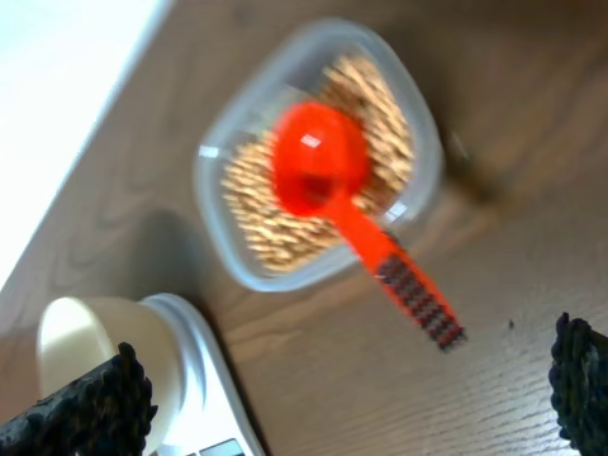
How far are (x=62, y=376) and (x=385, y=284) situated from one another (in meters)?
0.389

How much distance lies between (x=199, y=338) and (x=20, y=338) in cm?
56.9

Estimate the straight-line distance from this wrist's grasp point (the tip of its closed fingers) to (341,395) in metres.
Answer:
0.243

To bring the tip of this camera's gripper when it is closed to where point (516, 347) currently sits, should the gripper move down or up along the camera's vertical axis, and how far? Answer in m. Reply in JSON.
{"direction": "down", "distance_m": 0.036}

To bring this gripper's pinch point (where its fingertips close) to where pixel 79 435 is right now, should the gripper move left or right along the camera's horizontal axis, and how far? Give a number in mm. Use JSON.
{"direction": "left", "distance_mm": 50}

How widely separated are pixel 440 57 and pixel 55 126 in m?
0.460

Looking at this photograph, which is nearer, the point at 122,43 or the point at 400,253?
the point at 400,253

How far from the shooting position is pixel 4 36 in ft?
1.274

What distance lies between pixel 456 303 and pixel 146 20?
0.409 m

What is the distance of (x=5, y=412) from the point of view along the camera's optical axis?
0.864m

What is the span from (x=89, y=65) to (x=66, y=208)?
0.239 metres

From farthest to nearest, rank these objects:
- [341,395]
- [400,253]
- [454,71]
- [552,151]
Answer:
1. [341,395]
2. [454,71]
3. [552,151]
4. [400,253]

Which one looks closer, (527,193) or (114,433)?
(114,433)

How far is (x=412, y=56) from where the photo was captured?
258 millimetres

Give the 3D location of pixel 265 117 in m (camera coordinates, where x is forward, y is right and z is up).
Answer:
(0.264, -0.024, 0.071)

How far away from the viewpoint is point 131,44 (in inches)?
17.70

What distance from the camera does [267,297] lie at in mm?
358

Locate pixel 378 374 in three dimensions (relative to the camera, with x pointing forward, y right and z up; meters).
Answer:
(0.294, 0.054, -0.106)

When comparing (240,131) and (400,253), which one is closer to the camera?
(400,253)

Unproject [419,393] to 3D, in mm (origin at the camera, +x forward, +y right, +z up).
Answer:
(273, 79, -112)

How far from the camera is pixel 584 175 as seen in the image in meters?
0.202

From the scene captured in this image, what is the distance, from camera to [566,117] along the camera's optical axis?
0.674ft

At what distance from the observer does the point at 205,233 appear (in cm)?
40.7

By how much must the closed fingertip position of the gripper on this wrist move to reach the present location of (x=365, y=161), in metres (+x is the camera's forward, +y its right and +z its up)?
(0.126, 0.026, 0.070)

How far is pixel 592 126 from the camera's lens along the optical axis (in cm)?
19.8

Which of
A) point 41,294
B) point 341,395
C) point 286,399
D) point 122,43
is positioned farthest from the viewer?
point 41,294

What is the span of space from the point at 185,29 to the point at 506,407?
0.414 m
